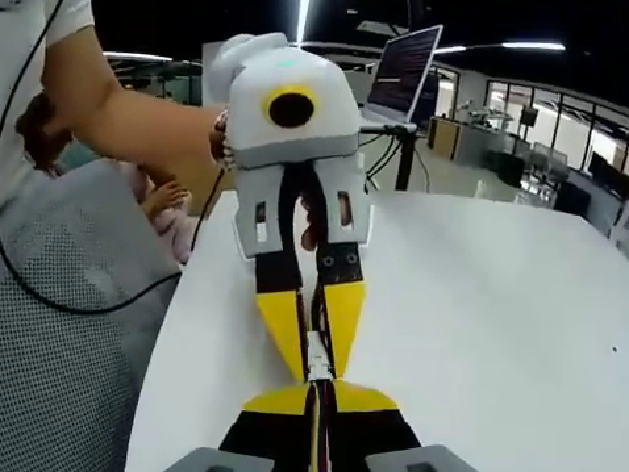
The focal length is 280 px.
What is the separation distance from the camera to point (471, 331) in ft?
0.83

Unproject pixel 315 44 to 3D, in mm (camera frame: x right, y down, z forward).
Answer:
(11, -4611, 5510)

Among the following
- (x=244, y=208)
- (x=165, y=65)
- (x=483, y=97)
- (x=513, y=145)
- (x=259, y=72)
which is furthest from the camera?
(x=483, y=97)

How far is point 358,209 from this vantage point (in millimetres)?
156

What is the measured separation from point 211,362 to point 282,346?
0.12 m

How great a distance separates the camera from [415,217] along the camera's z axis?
490 mm

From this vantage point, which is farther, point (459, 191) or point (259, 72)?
point (459, 191)

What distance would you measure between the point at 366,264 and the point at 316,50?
22.605 ft

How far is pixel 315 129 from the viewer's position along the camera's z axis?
14.6 centimetres

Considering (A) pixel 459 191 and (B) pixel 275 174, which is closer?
(B) pixel 275 174

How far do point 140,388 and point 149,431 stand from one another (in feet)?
0.21

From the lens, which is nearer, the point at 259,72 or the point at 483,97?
the point at 259,72

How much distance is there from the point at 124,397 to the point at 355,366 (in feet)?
0.71

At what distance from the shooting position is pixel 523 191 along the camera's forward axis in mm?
3774

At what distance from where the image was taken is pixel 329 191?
0.529 ft

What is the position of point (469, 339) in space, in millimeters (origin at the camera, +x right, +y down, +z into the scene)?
(161, 104, 243)

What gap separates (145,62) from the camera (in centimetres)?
465.9

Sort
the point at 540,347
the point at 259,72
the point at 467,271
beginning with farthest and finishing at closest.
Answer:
the point at 467,271 → the point at 540,347 → the point at 259,72

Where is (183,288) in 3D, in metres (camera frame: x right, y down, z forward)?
(-0.151, 0.058, 0.293)

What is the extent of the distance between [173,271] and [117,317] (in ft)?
0.37

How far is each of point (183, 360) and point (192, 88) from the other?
22.196ft

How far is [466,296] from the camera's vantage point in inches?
11.93

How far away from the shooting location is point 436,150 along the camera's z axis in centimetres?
498.2
